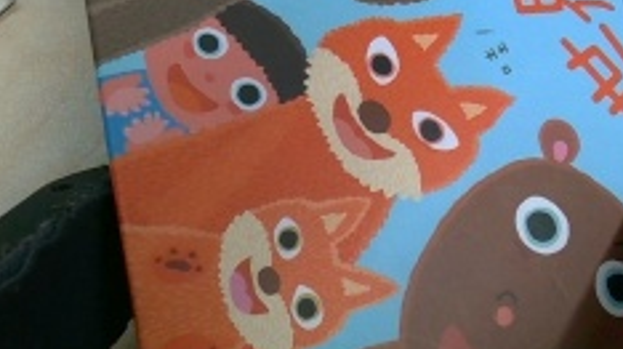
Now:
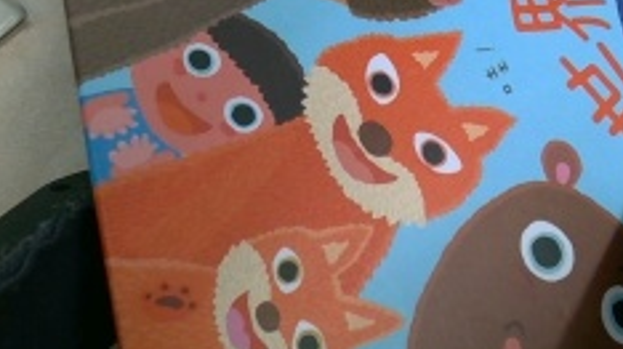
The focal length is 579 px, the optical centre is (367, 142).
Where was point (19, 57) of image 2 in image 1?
[9, 39]
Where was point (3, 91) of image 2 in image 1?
out of view
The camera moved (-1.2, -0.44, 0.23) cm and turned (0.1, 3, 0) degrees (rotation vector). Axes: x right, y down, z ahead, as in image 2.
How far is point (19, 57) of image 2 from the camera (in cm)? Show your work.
In image 1: (9, 39)
Lens distortion: small
With the camera's turn undone = (9, 39) rotated by (-0.1, -3, 0) degrees = (-34, 36)
Parallax in x = -34 − 19 = -53 px
Pixels from centre = -34 − 367 = -401 px
Depth = (focal length × move right − pixels from centre × move ahead) / parallax = (579 × (-1.2) − (-401) × 0.23) / (-53) = (-694.8 − (-92.23)) / (-53) = -602.57 / (-53) = 11.4 cm
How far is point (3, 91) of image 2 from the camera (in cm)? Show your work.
In image 1: out of view, so can't triangulate
Depth by eye ≈ 10.8 cm
